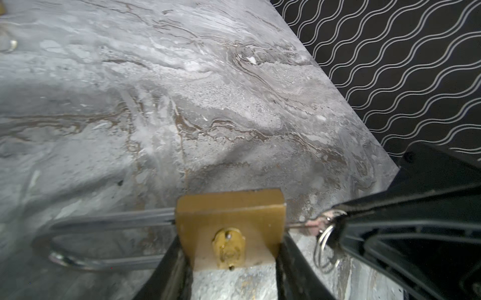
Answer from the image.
(1) To move the steel shackle at (86, 262) onto the spot of the brass padlock at (228, 210) by the shortest path, which way does it go in the image, left or right?
Solution: right
(2) After turning the printed photo 180 degrees, which side of the brass padlock at (228, 210) is the steel shackle at (86, 262) on, right or left?
Solution: right
